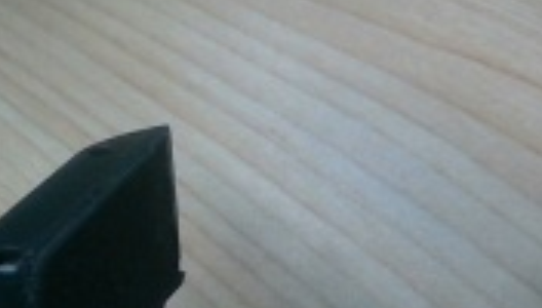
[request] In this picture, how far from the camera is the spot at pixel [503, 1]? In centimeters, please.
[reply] 15.4
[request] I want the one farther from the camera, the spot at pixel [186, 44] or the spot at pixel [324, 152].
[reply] spot at pixel [186, 44]
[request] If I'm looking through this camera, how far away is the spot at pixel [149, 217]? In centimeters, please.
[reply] 8.5
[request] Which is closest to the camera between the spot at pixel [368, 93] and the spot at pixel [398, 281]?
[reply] spot at pixel [398, 281]
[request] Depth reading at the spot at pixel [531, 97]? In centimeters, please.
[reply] 13.8
